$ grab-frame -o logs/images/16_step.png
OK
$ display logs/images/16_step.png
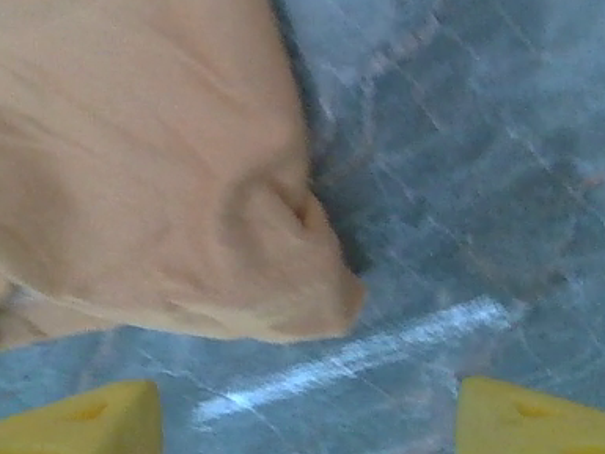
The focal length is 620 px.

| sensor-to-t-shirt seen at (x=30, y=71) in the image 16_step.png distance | 143 millimeters. |
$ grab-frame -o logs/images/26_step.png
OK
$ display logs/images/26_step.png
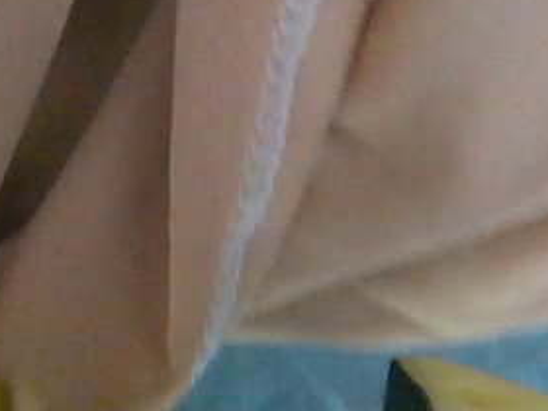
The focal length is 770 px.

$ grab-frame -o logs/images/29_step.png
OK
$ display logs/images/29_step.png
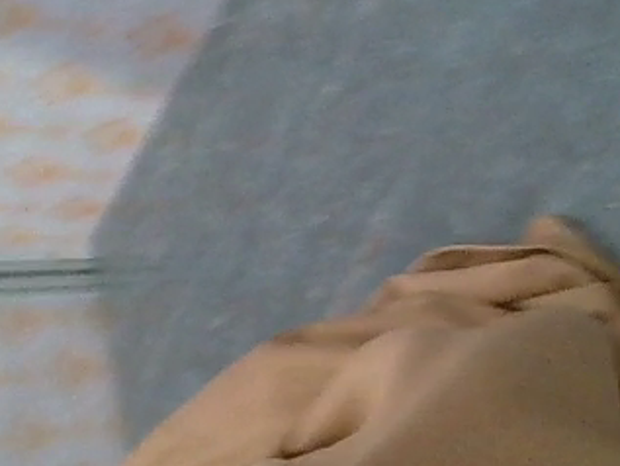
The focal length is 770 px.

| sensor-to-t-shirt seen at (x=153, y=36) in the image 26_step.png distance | 89 millimeters. |
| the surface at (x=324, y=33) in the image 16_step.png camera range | 124 millimeters. |
